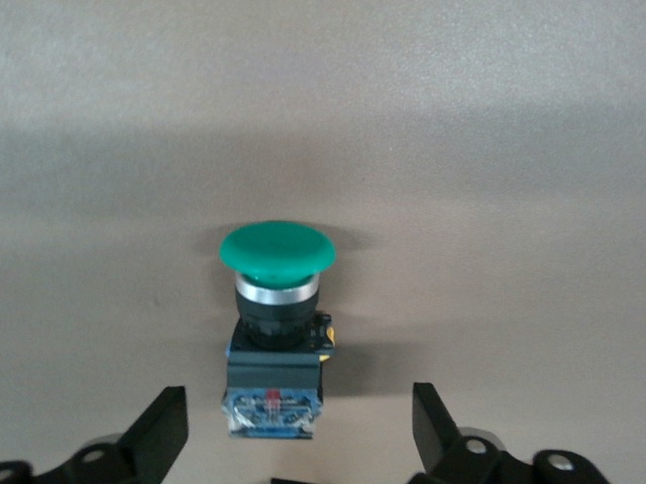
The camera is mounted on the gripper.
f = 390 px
Prompt: If I'm looking through this camera, how far away is the green-capped button at (277, 254), in inches? Round it. Answer in a sentence.
Response: The camera is 5 in from the green-capped button at (277, 254).

Prompt: teleop here, will the green-capped button at (277, 254) fit between the pads at 2 in open?
Response: yes

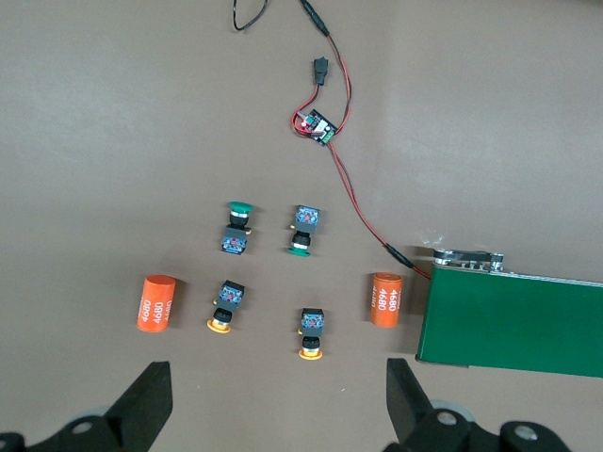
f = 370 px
Prompt: If I'm looking through this camera, how far away is the orange cylinder at (157, 289), in inches? Round it. Answer in a sentence.
Response: The camera is 22 in from the orange cylinder at (157, 289).

Prompt: teleop here, will the orange cylinder at (157, 289) fit between the pads at 0.8 in open?
Response: no

